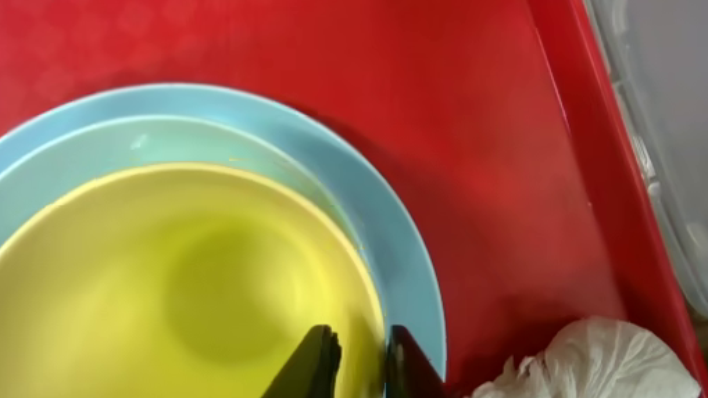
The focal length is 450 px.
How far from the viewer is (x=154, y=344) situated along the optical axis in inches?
5.14

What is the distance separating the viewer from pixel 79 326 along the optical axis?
0.116 metres

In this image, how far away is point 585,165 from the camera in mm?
194

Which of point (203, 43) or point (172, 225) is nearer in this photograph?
point (172, 225)

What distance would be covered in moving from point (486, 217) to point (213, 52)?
0.134 metres

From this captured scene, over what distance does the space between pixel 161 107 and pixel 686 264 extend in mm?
223

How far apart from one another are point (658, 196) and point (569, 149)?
0.045m

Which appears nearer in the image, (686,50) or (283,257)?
(283,257)

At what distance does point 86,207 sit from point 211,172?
3.0 centimetres

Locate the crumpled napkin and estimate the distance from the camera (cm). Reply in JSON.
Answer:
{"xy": [585, 376], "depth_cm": 15.7}

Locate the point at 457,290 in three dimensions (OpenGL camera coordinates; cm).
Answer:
(4.3, -3.8, -18.7)

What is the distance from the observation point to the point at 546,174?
19.6cm

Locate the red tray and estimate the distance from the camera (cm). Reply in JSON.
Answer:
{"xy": [265, 22], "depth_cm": 18.8}

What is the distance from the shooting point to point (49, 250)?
0.346 ft

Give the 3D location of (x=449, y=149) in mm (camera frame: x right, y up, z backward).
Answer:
(41, 21, -192)

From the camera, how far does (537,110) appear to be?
197mm

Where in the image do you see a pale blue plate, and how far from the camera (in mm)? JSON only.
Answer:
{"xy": [413, 272], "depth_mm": 158}

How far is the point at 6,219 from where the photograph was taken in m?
0.128

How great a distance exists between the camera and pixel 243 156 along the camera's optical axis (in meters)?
0.142
